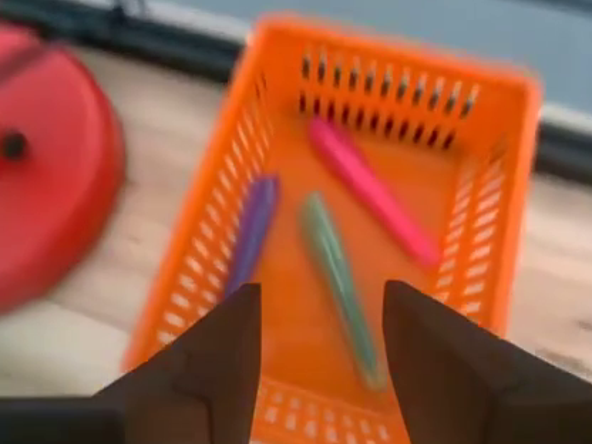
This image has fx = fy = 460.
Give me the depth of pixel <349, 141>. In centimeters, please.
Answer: About 22.6 centimeters.
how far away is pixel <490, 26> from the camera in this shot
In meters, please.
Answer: Around 1.083 meters.
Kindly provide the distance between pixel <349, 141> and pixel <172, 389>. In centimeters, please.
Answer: Just about 18.4 centimeters.
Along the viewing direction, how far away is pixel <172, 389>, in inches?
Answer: Around 2.3 inches.
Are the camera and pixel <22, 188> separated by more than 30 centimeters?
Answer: No.
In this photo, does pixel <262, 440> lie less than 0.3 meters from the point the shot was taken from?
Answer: Yes.
